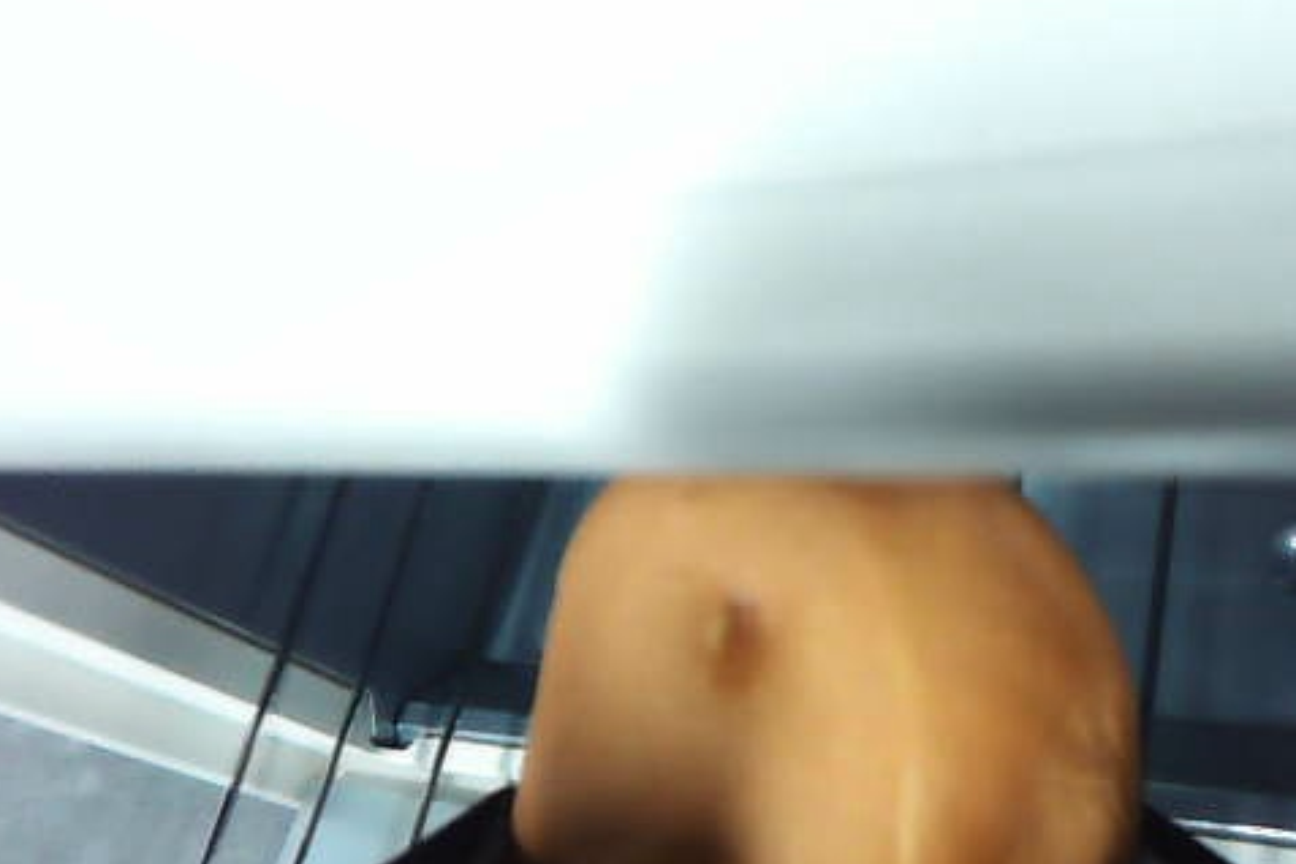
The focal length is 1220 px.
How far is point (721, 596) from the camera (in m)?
0.099
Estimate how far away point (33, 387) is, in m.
0.085
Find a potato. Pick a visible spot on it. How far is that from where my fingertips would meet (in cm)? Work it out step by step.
Where the fingertips would meet: pixel (825, 816), depth ≈ 13.4 cm
Potato: pixel (824, 813), depth ≈ 9.6 cm
Forward = object depth - fingertip depth = 9.6 - 13.4 = -3.8 cm
Right of the fingertips ≈ 0.0 cm
Down from the fingertips ≈ -0.8 cm
Total distance = √(forward² + right² + down²) = √((-3.8)² + 0.0² + (-0.8)²) = 3.9 cm
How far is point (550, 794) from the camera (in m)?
0.106
